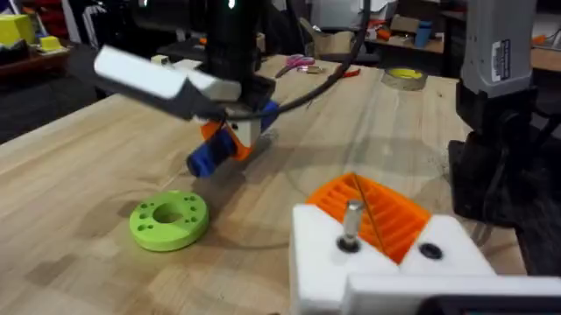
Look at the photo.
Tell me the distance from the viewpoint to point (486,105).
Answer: about 0.378 meters
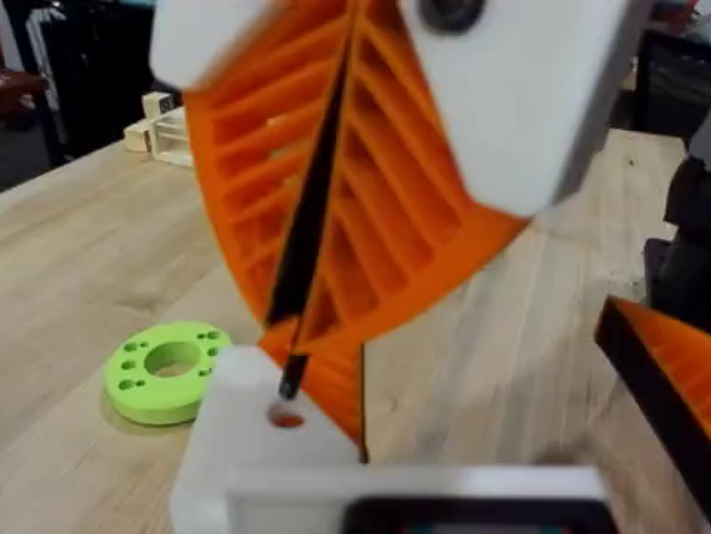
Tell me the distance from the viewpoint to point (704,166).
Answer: about 0.409 meters
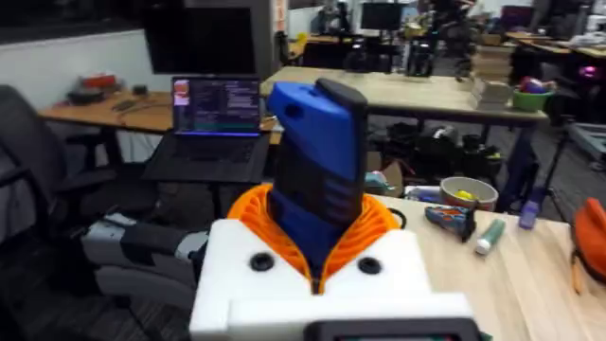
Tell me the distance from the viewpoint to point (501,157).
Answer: about 2.476 meters
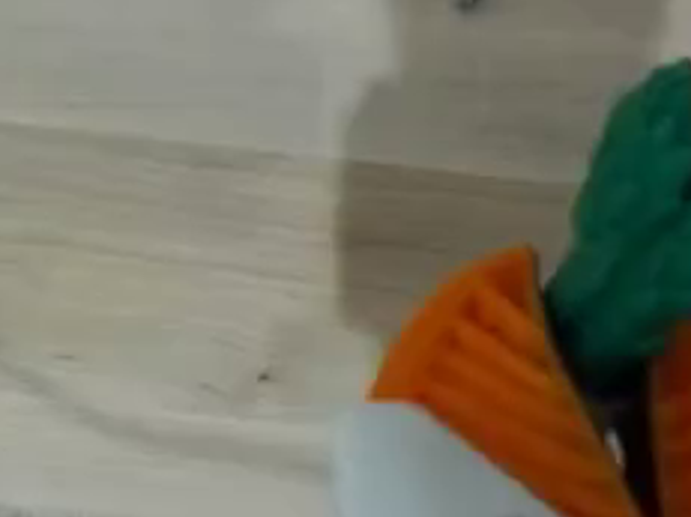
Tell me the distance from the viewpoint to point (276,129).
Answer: about 0.349 meters
